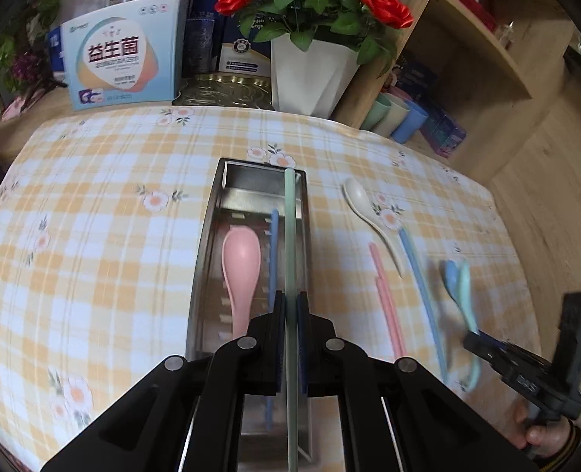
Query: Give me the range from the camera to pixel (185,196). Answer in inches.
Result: 9.8 in.
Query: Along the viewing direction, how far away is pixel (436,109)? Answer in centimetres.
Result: 55.5 cm.
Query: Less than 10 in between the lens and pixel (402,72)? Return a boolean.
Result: False
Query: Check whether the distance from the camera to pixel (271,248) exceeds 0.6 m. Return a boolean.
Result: False
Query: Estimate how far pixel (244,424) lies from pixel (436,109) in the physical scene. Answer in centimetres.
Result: 84.1 cm.
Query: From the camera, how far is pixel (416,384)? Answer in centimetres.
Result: 5.5 cm.
